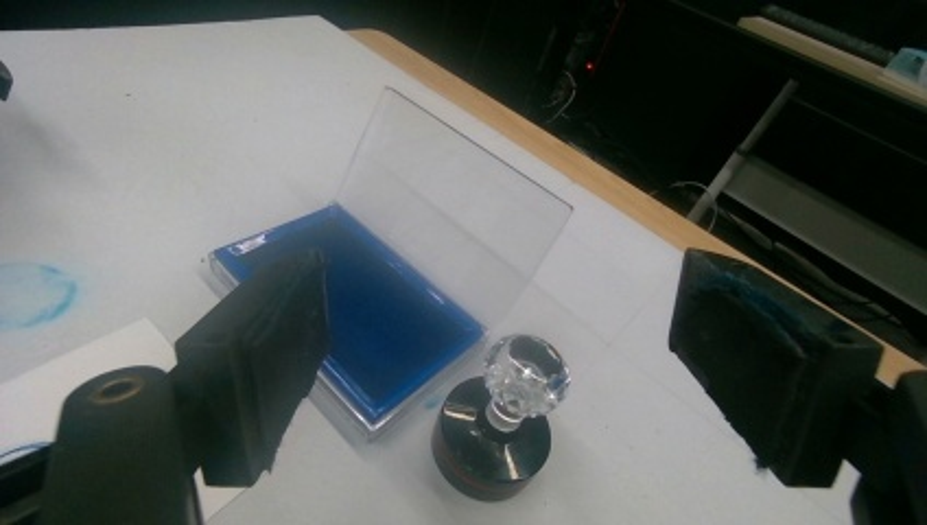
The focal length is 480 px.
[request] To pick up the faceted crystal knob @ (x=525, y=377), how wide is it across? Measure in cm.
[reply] 3.1 cm
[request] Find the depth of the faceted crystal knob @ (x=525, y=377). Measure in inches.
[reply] 7.1 in
